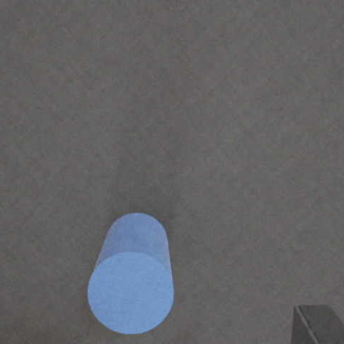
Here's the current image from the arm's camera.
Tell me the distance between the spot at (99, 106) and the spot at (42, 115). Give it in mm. 31 mm
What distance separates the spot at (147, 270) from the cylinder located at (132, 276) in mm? 6 mm
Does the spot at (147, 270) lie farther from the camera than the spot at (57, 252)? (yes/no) no
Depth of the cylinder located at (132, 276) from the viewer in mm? 173 mm
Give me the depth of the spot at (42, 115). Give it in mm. 231 mm
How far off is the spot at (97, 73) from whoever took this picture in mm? 229 mm
